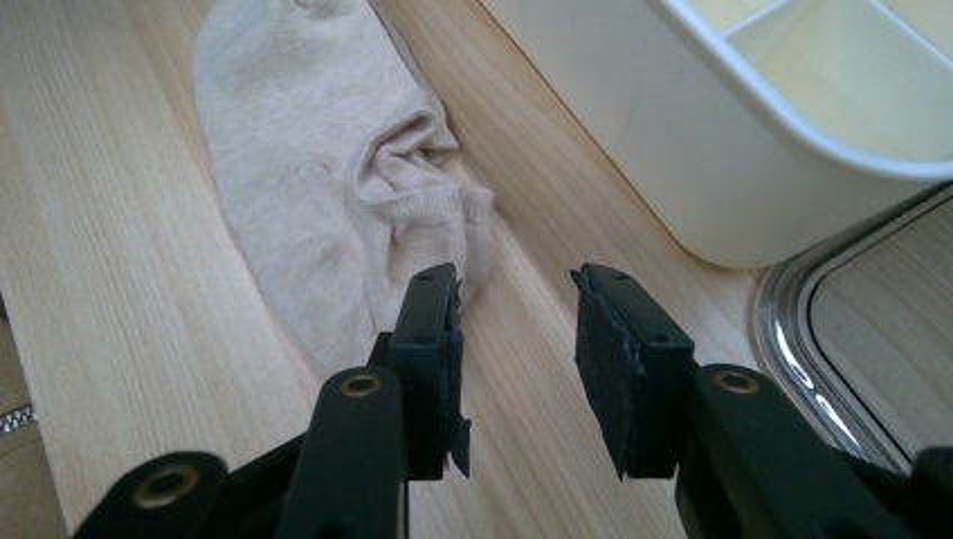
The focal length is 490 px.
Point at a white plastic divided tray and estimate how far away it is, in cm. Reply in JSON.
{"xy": [763, 106], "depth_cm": 9.1}
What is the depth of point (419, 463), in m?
0.073
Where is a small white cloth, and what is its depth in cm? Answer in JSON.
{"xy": [329, 138], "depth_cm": 18.7}
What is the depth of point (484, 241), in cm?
16.8
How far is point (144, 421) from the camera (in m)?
0.160
